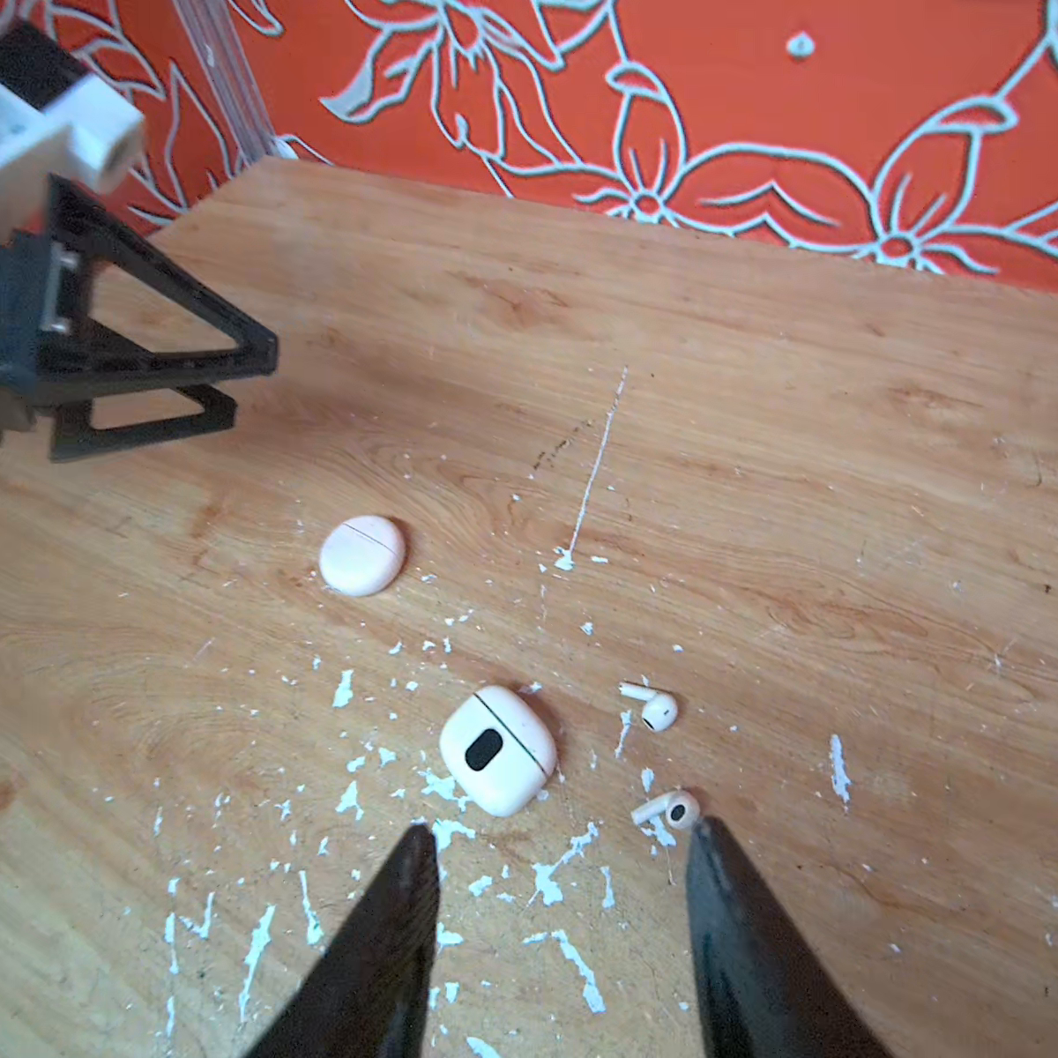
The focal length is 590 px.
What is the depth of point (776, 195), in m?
0.55
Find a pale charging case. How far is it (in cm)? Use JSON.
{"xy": [494, 740], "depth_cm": 28.0}
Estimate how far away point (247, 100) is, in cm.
71.4
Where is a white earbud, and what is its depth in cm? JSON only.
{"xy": [676, 806], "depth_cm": 27.0}
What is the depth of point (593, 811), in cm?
28.2
